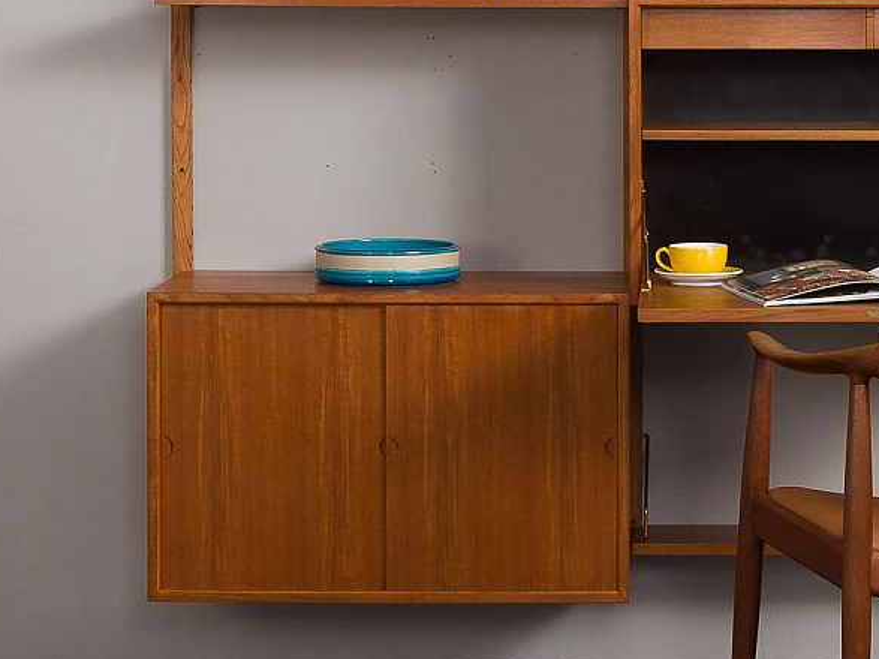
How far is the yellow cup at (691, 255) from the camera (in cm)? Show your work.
Edges: (655, 257), (728, 257)
Actual size ≈ 14.3 cm
Apparent size = 728 − 655 = 73 px
Focal length ≈ 1800 px
Distance = focal length × actual size ÷ apparent size = 1800 × 14.3 ÷ 73 = 352.6 cm
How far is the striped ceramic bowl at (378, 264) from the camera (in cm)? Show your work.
Edges: (314, 261), (460, 261)
Actual size ≈ 28.0 cm
Apparent size = 460 − 314 = 146 px
Distance = focal length × actual size ÷ apparent size = 1800 × 28.0 ÷ 146 = 345.2 cm
